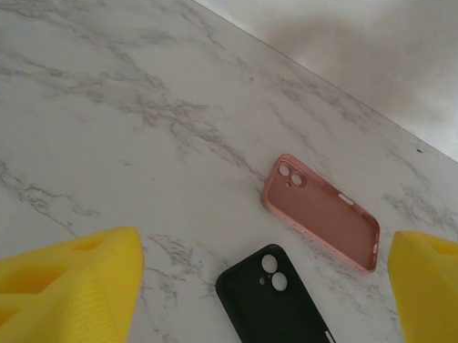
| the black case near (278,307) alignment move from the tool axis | right 1.0 cm, down 20.2 cm |
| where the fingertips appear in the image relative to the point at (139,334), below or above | above |
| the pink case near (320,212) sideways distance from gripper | right 5.9 cm |
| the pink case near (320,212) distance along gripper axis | 23.3 cm |
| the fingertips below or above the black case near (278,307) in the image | above |
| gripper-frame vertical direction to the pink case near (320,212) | down |
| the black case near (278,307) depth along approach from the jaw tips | 12.3 cm |
